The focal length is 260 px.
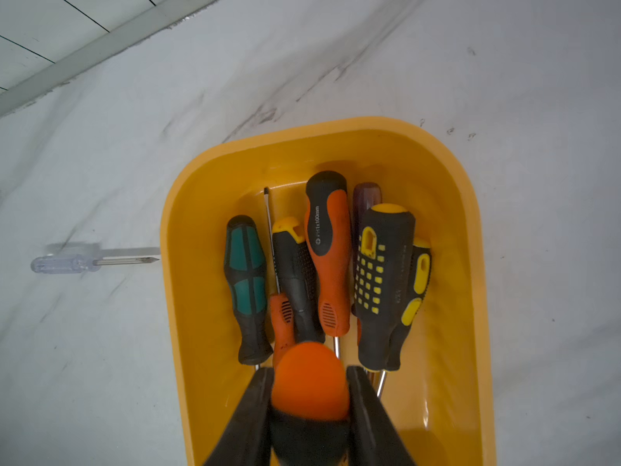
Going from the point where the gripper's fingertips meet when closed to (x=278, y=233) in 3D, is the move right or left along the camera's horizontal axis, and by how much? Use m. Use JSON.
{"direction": "left", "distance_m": 0.022}

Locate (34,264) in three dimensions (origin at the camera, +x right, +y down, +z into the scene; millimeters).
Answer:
(-270, 28, 253)

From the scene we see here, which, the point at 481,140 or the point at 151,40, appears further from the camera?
the point at 151,40

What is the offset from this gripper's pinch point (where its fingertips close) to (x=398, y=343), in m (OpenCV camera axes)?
(0.055, 0.015, 0.071)

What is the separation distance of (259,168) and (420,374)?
0.552ft

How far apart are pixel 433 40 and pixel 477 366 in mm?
177

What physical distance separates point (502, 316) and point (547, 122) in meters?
0.113

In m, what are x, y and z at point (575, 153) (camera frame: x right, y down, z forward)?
(0.154, -0.043, 0.152)

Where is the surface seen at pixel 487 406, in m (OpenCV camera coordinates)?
(0.077, 0.070, 0.112)

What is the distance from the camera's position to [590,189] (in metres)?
0.151

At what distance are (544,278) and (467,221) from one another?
0.097 m

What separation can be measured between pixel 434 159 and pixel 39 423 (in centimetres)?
45.6

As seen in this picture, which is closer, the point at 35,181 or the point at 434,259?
the point at 434,259

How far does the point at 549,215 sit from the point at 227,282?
0.686 feet

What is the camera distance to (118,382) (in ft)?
0.832

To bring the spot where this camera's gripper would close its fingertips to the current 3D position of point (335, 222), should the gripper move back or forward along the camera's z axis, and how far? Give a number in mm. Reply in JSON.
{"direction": "forward", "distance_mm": 61}

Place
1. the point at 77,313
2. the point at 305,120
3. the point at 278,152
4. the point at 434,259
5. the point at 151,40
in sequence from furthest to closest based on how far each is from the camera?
1. the point at 77,313
2. the point at 151,40
3. the point at 305,120
4. the point at 434,259
5. the point at 278,152

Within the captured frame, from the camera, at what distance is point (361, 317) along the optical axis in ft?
0.498

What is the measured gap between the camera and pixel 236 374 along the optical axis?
0.638 feet

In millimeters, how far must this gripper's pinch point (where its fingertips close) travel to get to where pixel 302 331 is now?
86

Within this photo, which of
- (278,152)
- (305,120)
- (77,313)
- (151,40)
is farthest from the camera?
(77,313)

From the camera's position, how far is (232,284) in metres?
0.181

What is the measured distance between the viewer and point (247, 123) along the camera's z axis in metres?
0.203

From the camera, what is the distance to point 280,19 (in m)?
0.192

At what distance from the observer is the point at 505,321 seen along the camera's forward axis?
0.166 meters

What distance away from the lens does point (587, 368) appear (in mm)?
157
